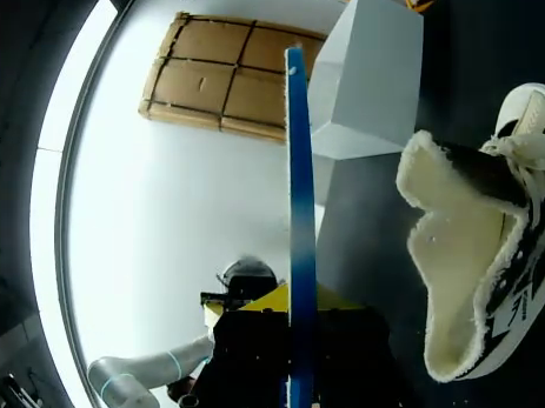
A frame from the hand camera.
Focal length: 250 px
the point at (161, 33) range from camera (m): 1.45
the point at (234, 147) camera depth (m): 1.55
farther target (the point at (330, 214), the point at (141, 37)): point at (141, 37)
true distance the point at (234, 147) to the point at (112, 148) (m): 0.94
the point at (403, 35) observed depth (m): 0.31
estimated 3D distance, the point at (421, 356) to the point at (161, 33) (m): 2.21
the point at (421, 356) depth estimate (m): 0.21
